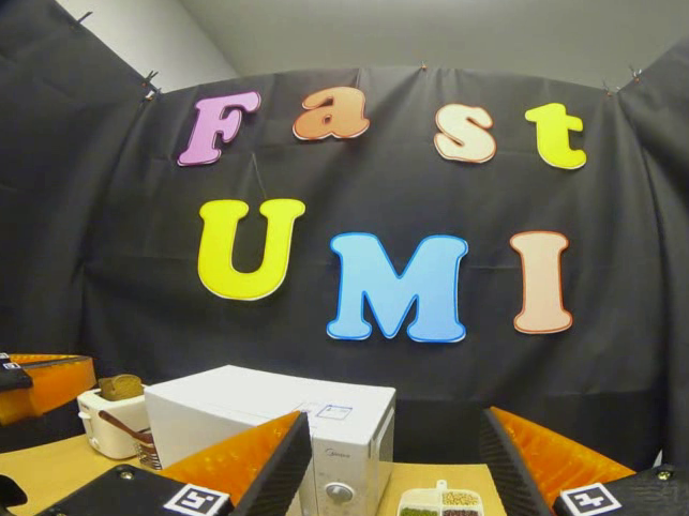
Work out whether the surface at <542, 249> or the food dish @ <440, 509> is the more distant one. Reply in plain English. -> In terms of distance to the camera, between the surface at <542, 249> and the food dish @ <440, 509> the larger belongs to the surface at <542, 249>.
Work out whether the microwave @ <244, 399> or the surface at <413, 132> is the more distant one. Reply in plain English. -> In terms of distance to the camera, between the microwave @ <244, 399> and the surface at <413, 132> the larger belongs to the surface at <413, 132>.
Work out whether the surface at <294, 120> or the surface at <370, 364> is the more distant one. Reply in plain English. -> In terms of distance to the camera, between the surface at <294, 120> and the surface at <370, 364> the larger belongs to the surface at <294, 120>.
Work out whether the surface at <477, 95> or the surface at <537, 406> is the more distant one. Reply in plain English. -> In terms of distance to the camera, between the surface at <477, 95> and the surface at <537, 406> the larger belongs to the surface at <477, 95>.
need distance the microwave @ <244, 399> to the food dish @ <440, 509>
Roughly is fine. Reply in plain English. -> The estimated distance from the food dish @ <440, 509> to the microwave @ <244, 399> is 0.41 meters.
Work out how far the surface at <592, 260> is from the camera's viewpoint. Roughly is fine. Reply in plain English. -> The distance between the lens and the surface at <592, 260> is 0.72 meters.
